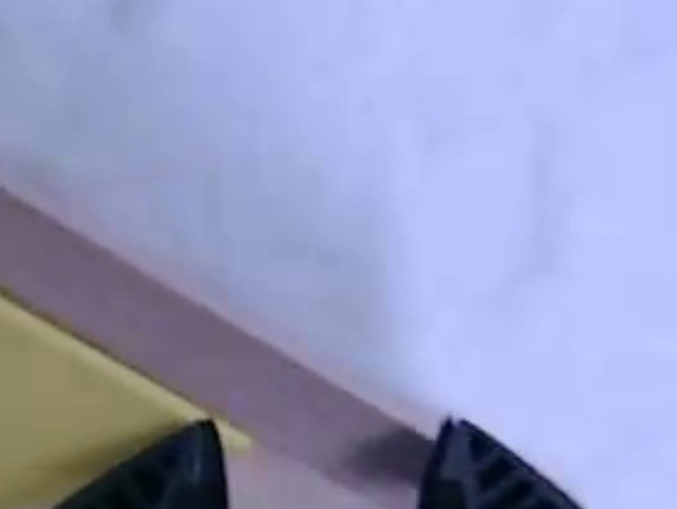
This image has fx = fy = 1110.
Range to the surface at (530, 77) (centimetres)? Looks like 13.1cm.
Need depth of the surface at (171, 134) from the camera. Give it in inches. Around 5.1in.
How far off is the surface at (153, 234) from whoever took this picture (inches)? Somewhere near 5.1in.
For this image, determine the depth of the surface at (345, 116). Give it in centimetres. Close to 13.0cm.
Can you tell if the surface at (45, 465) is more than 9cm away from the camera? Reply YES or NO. YES.
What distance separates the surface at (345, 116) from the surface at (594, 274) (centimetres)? My estimate is 3.6cm.
